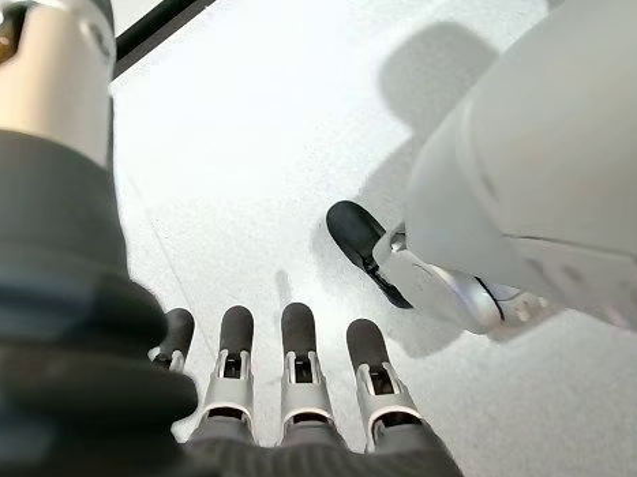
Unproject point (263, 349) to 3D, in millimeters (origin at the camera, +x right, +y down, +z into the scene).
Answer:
(-83, 166, 631)

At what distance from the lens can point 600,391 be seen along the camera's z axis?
0.60 meters

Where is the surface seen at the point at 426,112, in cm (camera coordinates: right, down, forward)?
(14.4, -17.5, 62.5)

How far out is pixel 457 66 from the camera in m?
0.63

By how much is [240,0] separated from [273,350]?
0.55 m

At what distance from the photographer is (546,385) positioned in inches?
23.69

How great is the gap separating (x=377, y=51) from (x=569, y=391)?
1.691 feet

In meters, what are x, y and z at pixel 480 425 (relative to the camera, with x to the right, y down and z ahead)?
(0.203, 0.242, 0.602)

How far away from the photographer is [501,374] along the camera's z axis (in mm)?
604

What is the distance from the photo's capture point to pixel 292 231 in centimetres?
63.5

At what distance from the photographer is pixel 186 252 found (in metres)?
0.64

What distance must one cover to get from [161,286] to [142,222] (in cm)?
10.9

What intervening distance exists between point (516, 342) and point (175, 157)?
547mm

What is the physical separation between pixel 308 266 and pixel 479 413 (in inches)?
11.33

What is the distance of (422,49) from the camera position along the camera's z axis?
2.080 ft

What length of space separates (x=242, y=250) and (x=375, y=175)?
0.735ft

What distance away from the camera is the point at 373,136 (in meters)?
0.63

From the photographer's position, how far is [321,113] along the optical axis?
0.64 meters
